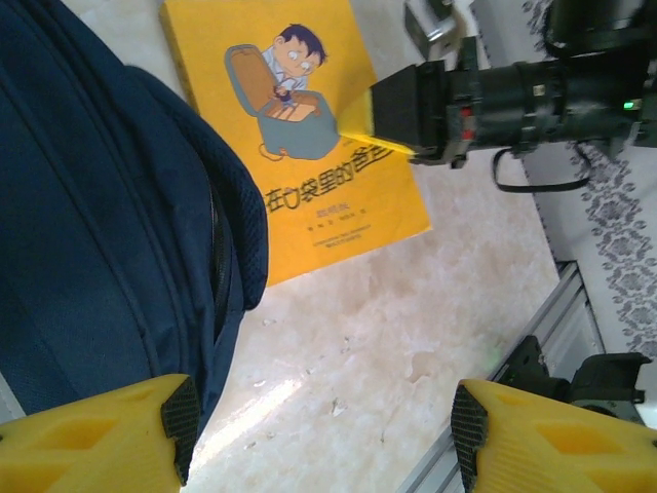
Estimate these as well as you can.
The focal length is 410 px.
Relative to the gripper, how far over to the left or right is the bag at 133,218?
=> Left 8.6 centimetres
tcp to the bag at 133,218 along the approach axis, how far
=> 10.0 centimetres
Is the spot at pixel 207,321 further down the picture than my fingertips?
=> No
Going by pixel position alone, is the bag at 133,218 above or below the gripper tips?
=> Above
